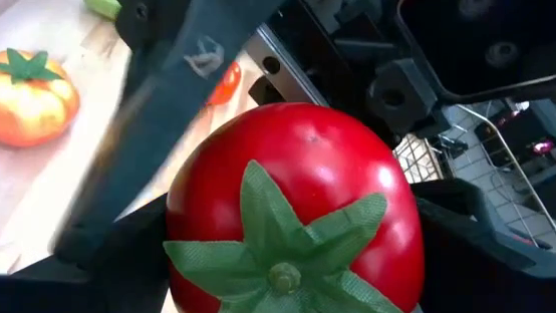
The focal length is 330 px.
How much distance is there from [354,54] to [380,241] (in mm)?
68

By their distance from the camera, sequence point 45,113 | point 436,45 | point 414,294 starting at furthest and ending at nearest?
1. point 45,113
2. point 436,45
3. point 414,294

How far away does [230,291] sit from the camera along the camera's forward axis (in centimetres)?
7.0

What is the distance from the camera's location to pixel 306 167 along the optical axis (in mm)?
71

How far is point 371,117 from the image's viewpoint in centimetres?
12.1

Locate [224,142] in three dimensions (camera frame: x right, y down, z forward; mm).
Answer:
(-13, -3, 79)

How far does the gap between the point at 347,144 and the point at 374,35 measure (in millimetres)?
54

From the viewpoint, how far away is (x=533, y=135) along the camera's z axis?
9.643ft

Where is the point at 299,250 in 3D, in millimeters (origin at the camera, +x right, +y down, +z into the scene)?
(4, 19, 67)

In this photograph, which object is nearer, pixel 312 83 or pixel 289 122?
pixel 289 122

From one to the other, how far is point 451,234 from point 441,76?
2.44 inches

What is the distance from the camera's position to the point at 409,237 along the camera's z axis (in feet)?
0.247

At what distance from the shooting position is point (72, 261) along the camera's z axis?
0.195 ft

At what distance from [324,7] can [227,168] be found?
0.068 metres

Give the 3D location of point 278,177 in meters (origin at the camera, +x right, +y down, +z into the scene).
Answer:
(0.000, 0.004, 0.071)

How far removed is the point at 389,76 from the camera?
11.2cm

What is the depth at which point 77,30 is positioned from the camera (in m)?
0.380

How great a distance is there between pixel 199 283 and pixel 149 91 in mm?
41

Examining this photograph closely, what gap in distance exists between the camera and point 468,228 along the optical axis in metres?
0.079

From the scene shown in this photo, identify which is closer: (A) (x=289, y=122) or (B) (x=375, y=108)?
(A) (x=289, y=122)

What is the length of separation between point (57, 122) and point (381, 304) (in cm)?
29.0

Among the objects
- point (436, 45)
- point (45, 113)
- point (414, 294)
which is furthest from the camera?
point (45, 113)

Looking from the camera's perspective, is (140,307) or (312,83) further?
(312,83)
